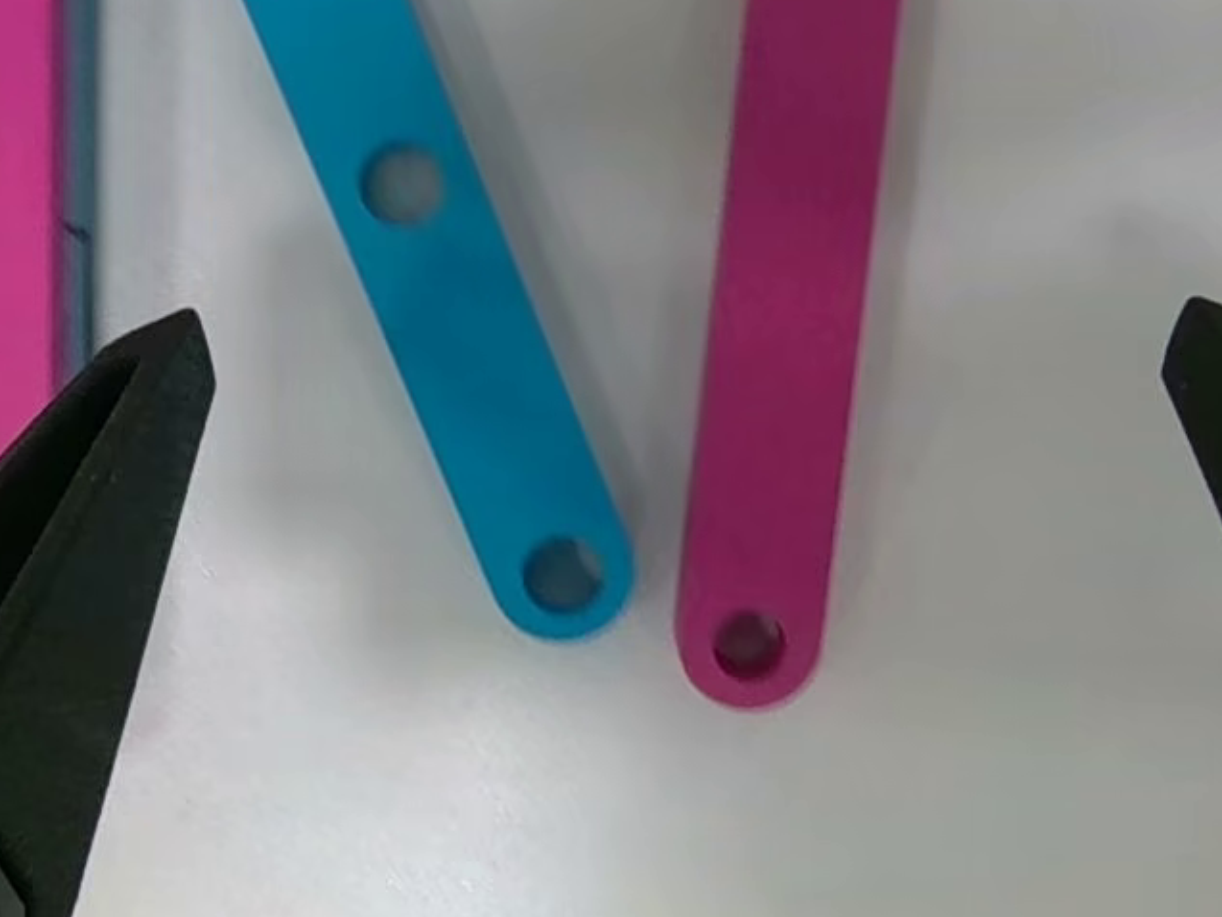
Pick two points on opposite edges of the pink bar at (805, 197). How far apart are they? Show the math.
Real span ≈ 1.7 cm
Opposite edges: (726, 188), (873, 205)
Span in pixels = √((873 - 726)² + (205 - 188)²) = 148 px
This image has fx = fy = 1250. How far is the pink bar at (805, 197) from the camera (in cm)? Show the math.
Distance from the camera = focal length · real span / span in pixels = 1250 · 1.7 / 148 = 14.4 cm
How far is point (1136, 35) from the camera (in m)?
0.150
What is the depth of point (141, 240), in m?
0.153
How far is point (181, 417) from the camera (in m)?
0.118
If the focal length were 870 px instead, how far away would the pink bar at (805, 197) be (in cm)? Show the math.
Distance from the camera = focal length · real span / span in pixels = 870 · 1.7 / 148 = 10.0 cm
